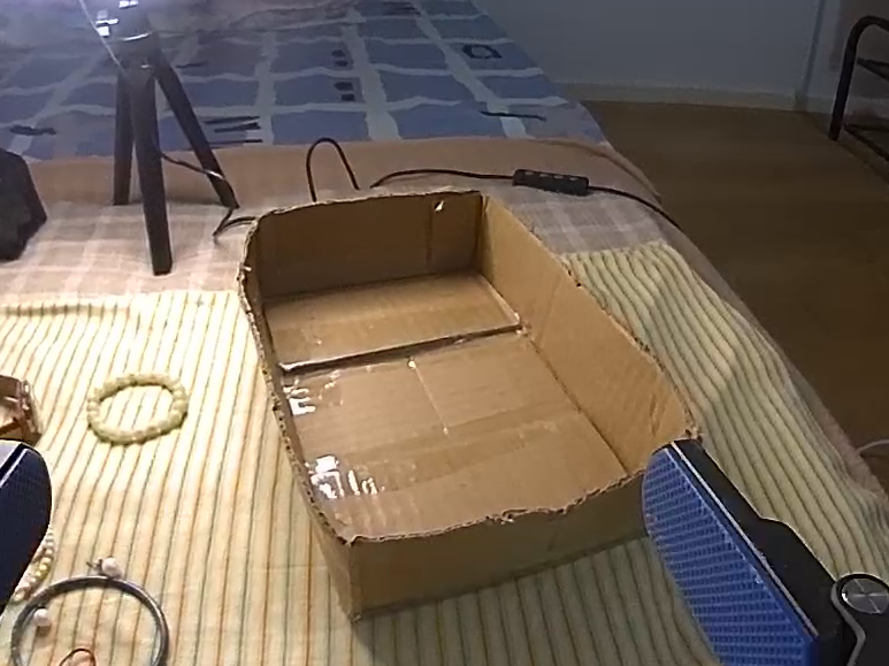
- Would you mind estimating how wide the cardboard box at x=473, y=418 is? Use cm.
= 18.3
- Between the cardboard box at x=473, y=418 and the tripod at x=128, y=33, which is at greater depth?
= tripod
